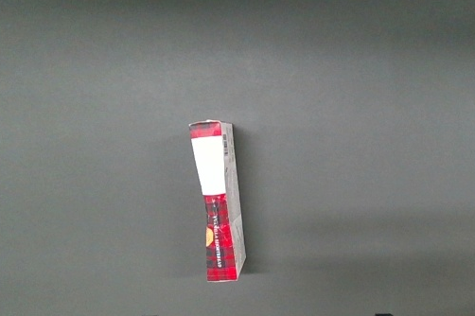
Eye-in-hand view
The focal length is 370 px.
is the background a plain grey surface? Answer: yes, it's plain grey
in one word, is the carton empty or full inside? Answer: unknown
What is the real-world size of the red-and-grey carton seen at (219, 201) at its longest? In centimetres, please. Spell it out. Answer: Twenty-one centimetres.
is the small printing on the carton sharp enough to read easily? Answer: no, it's too blurry
